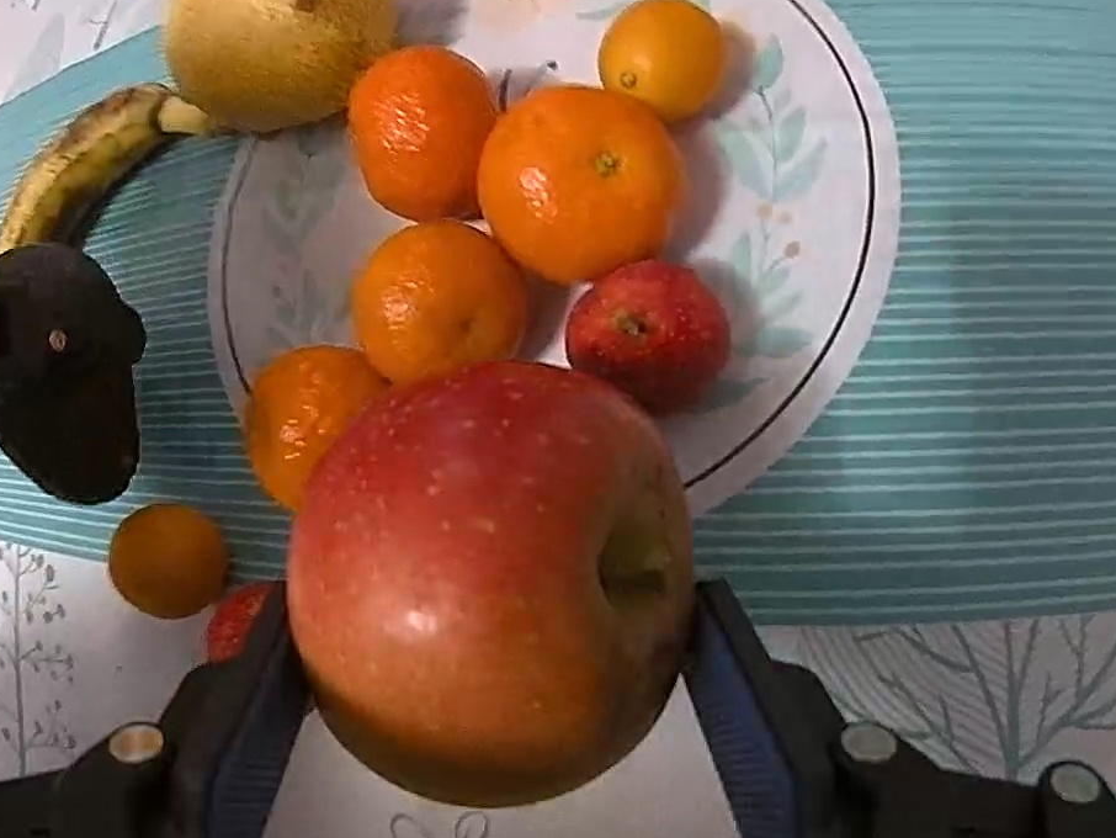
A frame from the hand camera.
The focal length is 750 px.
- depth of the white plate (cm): 17
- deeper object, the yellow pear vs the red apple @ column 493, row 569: yellow pear
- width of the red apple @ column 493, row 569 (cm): 5
